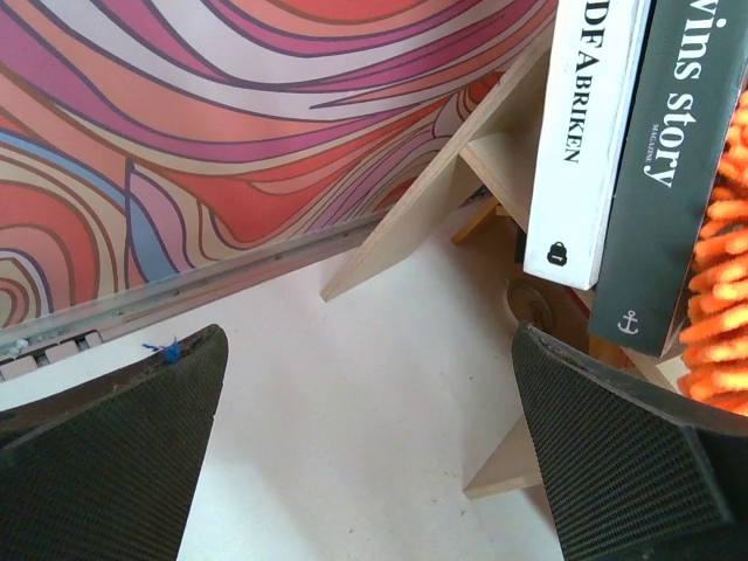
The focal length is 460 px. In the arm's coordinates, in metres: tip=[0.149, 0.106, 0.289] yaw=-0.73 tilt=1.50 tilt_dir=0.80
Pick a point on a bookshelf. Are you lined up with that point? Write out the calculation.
Bookshelf: pixel (492, 151)
Going straight down, the gripper lands at: (194, 490)
Offset right in the image ≈ 0.111 m
Offset up in the image ≈ 0.185 m
Image right, in the arm's axes = (cos(yaw), sin(yaw)) = (cos(-0.73), sin(-0.73)) = (0.745, -0.667)
Image up, in the arm's axes = (-sin(yaw), cos(yaw)) = (0.667, 0.745)
Move = offset right × image right + offset up × image up = 0.111 × (0.745, -0.667) + 0.185 × (0.667, 0.745) = (0.206, 0.064) m
Target = tip + move = (0.149, 0.106) + (0.206, 0.064) = (0.355, 0.170) m
Distance to move = √(0.206² + 0.064²) = 0.216 m
Lined up (within 0.02 m)? 0.216 ≥ 0.02, so no
